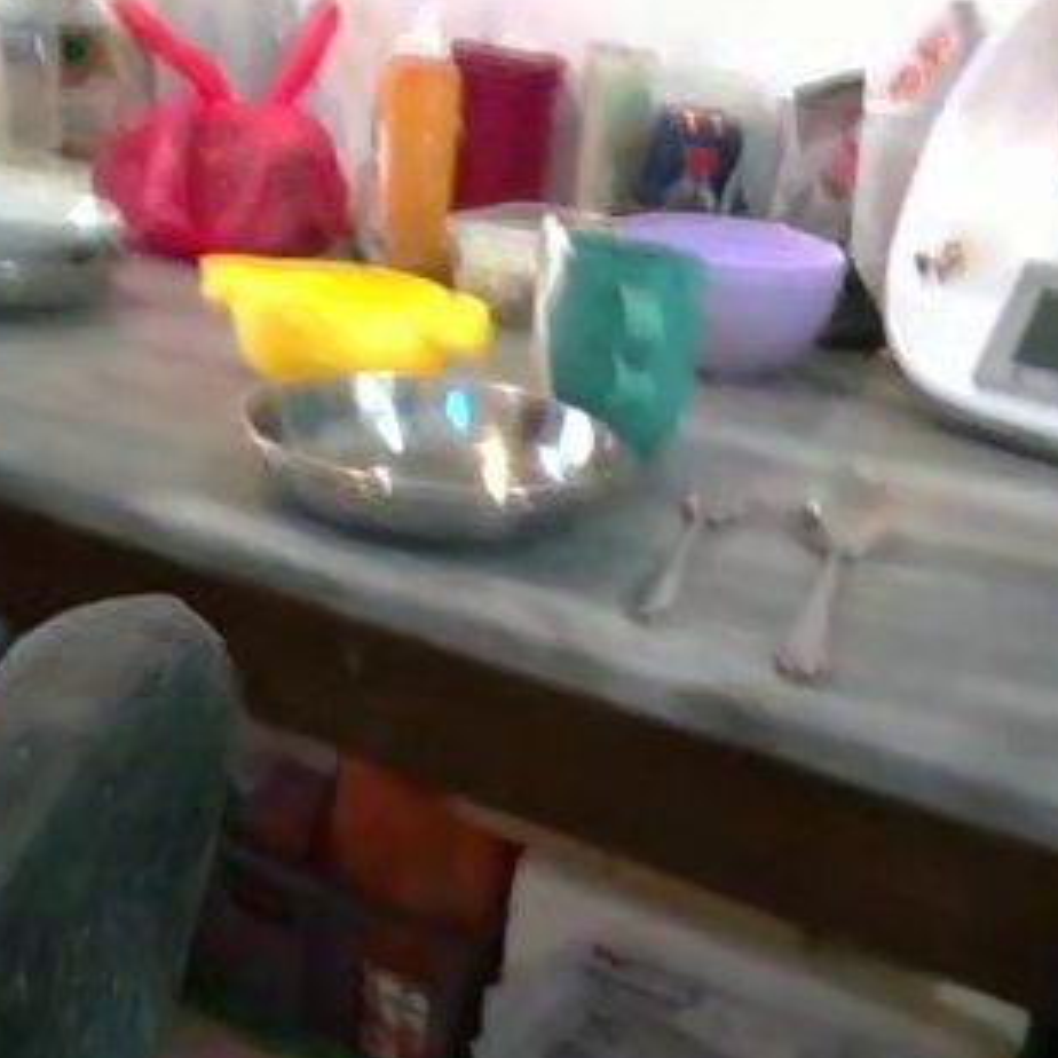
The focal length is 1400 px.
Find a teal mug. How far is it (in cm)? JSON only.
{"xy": [620, 300], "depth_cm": 60.5}
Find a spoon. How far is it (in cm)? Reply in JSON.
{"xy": [843, 523], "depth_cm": 58.3}
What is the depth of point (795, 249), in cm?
87.4
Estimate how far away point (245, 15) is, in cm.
116.5
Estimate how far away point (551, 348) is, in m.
0.630
